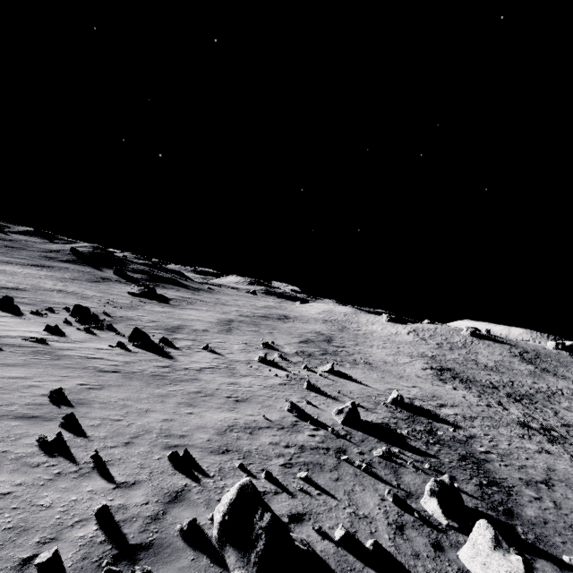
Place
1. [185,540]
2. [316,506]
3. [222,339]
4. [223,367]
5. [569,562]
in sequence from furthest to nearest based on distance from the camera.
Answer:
[222,339] → [223,367] → [569,562] → [316,506] → [185,540]

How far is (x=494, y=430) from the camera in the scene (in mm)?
21594

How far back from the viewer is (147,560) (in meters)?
4.87

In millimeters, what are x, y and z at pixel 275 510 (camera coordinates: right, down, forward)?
(-283, 5669, 7242)

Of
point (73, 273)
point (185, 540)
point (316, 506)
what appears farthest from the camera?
point (73, 273)

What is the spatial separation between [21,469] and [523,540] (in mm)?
14319

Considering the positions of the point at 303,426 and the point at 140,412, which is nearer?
the point at 140,412

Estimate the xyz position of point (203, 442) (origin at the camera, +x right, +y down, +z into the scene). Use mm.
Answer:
(-2814, 5308, 9734)

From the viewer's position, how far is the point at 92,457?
695cm

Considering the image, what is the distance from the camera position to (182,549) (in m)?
5.31

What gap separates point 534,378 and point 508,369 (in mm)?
3737

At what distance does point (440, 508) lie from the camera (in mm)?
9398

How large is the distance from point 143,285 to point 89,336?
45.5m

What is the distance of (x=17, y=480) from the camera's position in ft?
19.0

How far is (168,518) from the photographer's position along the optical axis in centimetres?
591

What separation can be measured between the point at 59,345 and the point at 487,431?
29.7m

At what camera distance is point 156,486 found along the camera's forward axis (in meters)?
6.80

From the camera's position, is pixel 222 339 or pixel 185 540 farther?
pixel 222 339

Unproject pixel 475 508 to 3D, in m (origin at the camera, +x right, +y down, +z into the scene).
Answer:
(6.96, 8.17, 10.52)

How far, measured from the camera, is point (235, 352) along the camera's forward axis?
28.2 m

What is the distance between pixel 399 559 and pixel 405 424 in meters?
12.5

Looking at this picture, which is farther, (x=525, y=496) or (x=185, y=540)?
(x=525, y=496)

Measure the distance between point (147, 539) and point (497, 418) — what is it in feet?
97.9
